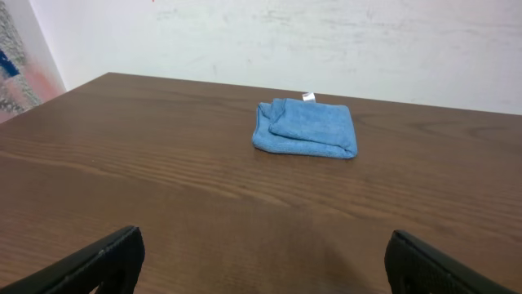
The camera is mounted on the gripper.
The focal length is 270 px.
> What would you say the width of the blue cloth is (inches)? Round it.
6 inches
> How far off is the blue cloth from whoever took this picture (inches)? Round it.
16 inches
